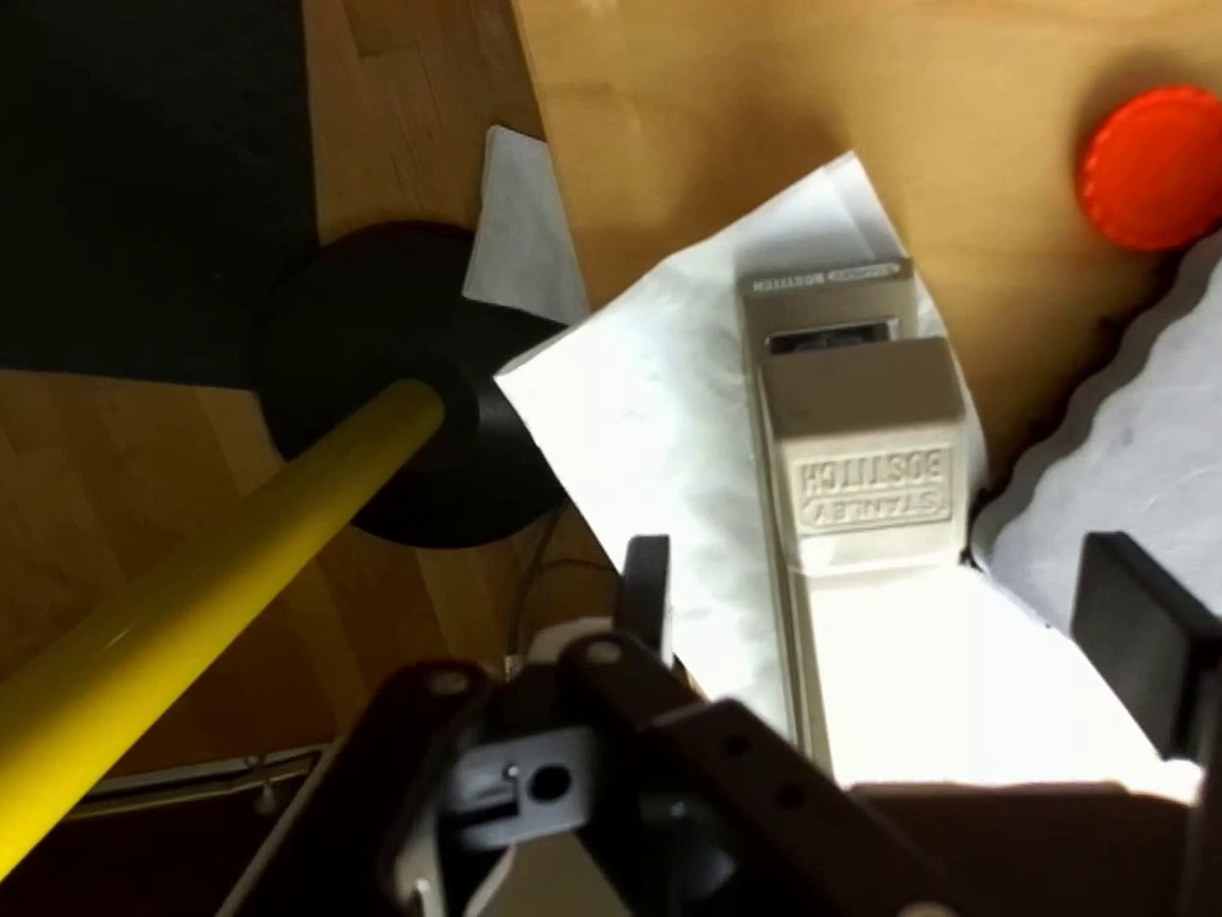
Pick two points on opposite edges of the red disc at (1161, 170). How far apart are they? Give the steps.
Physical span: about 3.1 cm
Endpoints: (1122, 104), (1202, 237)
Span in pixels = sqrt((1202 - 1122)^2 + (237 - 104)^2) = 155 px
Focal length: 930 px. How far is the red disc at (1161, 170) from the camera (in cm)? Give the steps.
Depth = focal length * physical span / span in pixels = 930 * 3.1 / 155 = 18.6 cm
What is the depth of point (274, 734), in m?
1.165
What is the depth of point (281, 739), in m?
1.165
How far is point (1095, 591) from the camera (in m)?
0.157
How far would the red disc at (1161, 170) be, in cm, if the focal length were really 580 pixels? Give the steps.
Depth = focal length * physical span / span in pixels = 580 * 3.1 / 155 = 11.6 cm
